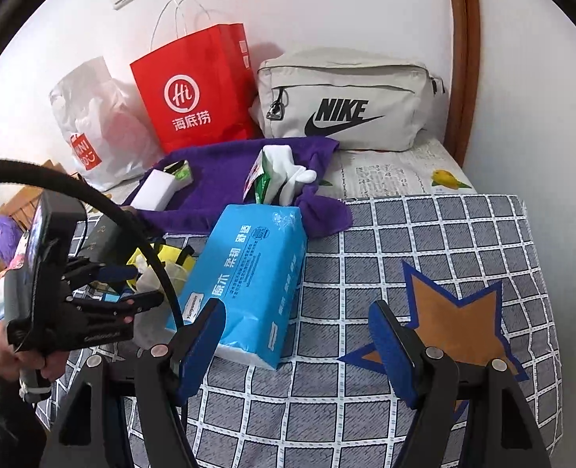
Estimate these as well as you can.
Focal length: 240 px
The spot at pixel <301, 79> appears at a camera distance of 14.6 inches.
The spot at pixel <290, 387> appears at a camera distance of 6.9 inches.
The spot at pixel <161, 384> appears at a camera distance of 2.2 inches.
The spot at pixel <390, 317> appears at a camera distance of 3.6 inches.
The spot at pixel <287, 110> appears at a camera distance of 15.7 inches.
